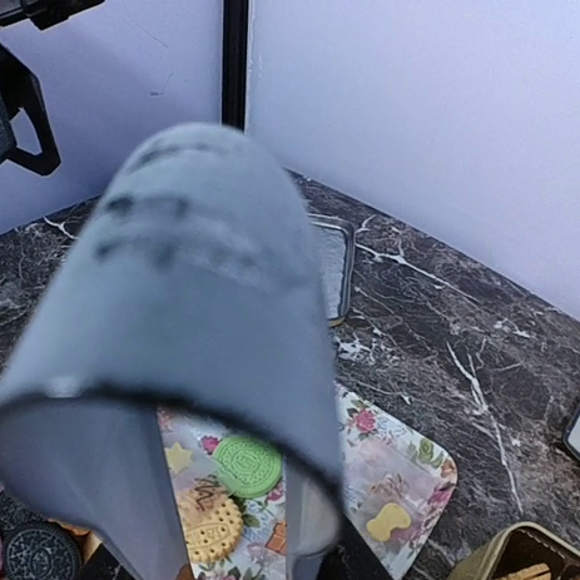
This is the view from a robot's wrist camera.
Question: If the arm slides the green cookie located at (x=249, y=464) to the right in the image, does that move it toward or away from the tan cookie located at (x=534, y=576)?
Answer: toward

Question: Where would the floral tray located at (x=395, y=466) land, top or bottom, once the image is given a quarter-turn counterclockwise?
Answer: top

Question: If y increases upward from the bottom of the image, is the y of the green cookie located at (x=249, y=464) minus the y of the tan cookie located at (x=534, y=576) positive or negative?
Answer: positive

Question: Cropping away the half of the image with the tan cookie located at (x=534, y=576), which half would be kept, left or right?
Answer: left

Question: If the picture were mirrored top-to-bottom, would the tan cookie located at (x=534, y=576) then sit nearer the top edge than the green cookie located at (x=249, y=464)?
Answer: yes

Question: Sorting detections by x ascending, would the floral tray located at (x=395, y=466) come before or after an object sitting exactly at the image centre?
Answer: after

